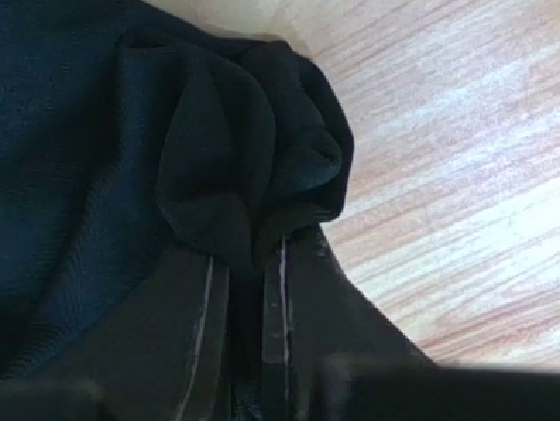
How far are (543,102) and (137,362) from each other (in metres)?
0.10

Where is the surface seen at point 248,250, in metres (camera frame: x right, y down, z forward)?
(-0.004, 0.005, 0.117)

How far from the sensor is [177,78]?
135 mm

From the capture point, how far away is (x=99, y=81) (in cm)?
13.6

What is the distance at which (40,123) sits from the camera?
0.14m

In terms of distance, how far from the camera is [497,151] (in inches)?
6.58

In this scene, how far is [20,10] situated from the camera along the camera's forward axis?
0.13 m

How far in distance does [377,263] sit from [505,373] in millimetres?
147

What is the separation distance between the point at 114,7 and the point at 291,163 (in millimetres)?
36

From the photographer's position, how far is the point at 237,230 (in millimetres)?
126

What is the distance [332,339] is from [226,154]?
54mm

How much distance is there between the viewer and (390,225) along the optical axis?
17.5 centimetres

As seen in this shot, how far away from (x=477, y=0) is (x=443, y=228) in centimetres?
5.2

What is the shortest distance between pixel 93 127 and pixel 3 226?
0.03 metres

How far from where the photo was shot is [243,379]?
0.348 feet

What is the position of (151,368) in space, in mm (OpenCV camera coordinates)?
(-11, 14, 81)

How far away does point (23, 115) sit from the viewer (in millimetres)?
138

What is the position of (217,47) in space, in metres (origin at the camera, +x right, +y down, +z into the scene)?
(-0.009, -0.025, 0.136)
